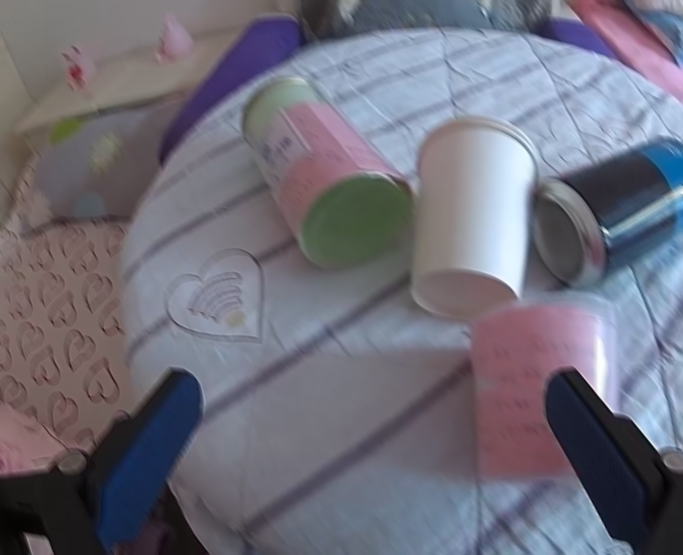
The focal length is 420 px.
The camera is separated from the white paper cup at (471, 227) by 18.2 cm.
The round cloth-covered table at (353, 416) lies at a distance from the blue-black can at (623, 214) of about 16.6 cm.
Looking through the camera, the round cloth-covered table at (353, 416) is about 18.8 cm away.
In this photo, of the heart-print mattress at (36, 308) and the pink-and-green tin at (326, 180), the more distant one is the heart-print mattress.
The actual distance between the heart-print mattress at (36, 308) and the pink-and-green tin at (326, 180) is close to 100.9 cm.
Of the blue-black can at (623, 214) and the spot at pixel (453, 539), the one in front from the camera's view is the spot at pixel (453, 539).
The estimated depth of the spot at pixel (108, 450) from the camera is 7.3 cm.
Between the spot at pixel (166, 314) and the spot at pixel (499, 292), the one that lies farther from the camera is the spot at pixel (166, 314).
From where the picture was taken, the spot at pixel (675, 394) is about 15.9 cm away.
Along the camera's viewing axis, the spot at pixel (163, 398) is 9.4 cm out.
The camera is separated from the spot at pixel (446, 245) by 18.2 cm.
